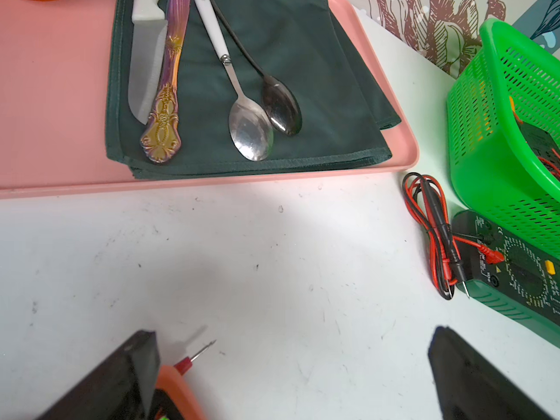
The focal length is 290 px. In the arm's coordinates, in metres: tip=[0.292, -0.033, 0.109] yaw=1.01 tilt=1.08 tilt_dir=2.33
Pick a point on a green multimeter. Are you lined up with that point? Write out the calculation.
Green multimeter: pixel (528, 287)
Where the gripper would land if it went straight down: (225, 352)
Error right in the image ≈ 0.271 m
Error up in the image ≈ 0.051 m
Image right, in the arm's axes = (cos(yaw), sin(yaw)) = (cos(1.01), sin(1.01)) = (0.532, 0.847)
Image up, in the arm's axes = (-sin(yaw), cos(yaw)) = (-0.847, 0.532)
Move = error right × image right + error up × image up = 0.271 × (0.532, 0.847) + 0.051 × (-0.847, 0.532) = (0.101, 0.257) m
New position = tip + move = (0.292, -0.033) + (0.101, 0.257) = (0.393, 0.224) m
Distance to move = √(0.101² + 0.257²) = 0.276 m
Lined up (within 0.02 m)? 0.276 ≥ 0.02, so no
